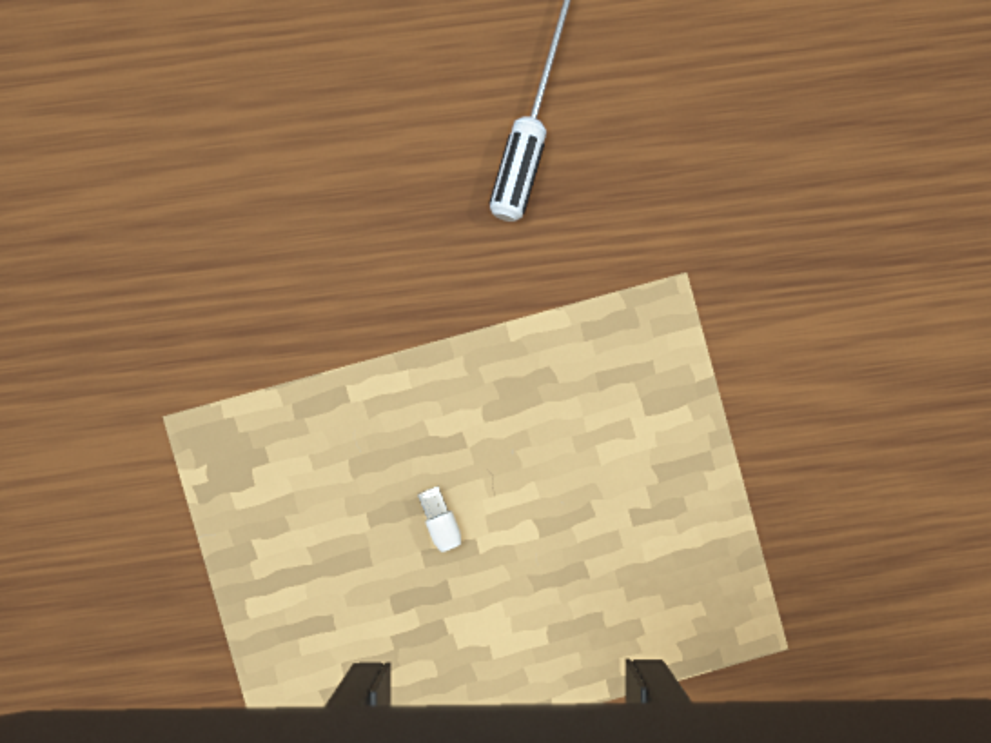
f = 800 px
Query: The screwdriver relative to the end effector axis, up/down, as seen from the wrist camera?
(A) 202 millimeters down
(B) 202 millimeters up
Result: (B) 202 millimeters up
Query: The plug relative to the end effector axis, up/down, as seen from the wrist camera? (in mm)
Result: 6 millimeters up
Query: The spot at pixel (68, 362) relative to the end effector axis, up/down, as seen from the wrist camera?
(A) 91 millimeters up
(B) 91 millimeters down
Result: (A) 91 millimeters up
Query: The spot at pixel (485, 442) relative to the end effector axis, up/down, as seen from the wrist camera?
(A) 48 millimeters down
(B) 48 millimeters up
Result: (B) 48 millimeters up
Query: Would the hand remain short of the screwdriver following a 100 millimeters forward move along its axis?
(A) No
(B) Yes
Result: (B) Yes
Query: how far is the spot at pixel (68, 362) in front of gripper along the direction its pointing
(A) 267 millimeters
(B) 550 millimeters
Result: (A) 267 millimeters
